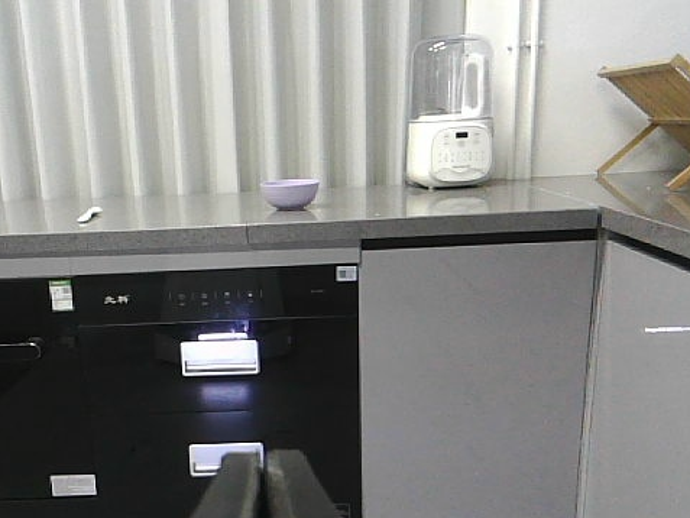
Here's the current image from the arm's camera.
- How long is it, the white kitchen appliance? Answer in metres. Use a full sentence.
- The maximum extent of the white kitchen appliance is roughly 0.36 m.
